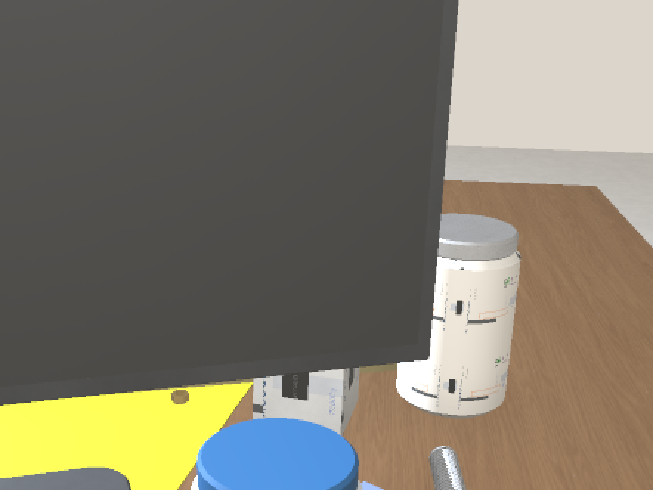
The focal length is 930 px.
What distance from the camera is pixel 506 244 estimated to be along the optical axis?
695 mm

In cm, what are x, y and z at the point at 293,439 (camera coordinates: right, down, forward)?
(-1.6, 9.6, 45.3)

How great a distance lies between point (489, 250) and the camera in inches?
27.11

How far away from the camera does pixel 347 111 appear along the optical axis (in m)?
0.508

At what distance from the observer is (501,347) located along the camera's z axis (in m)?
0.720

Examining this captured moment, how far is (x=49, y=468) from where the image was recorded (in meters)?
0.634

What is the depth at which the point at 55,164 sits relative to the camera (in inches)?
18.35

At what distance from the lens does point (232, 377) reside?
0.535 metres

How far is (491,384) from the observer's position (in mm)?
725

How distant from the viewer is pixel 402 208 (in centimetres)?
53.7
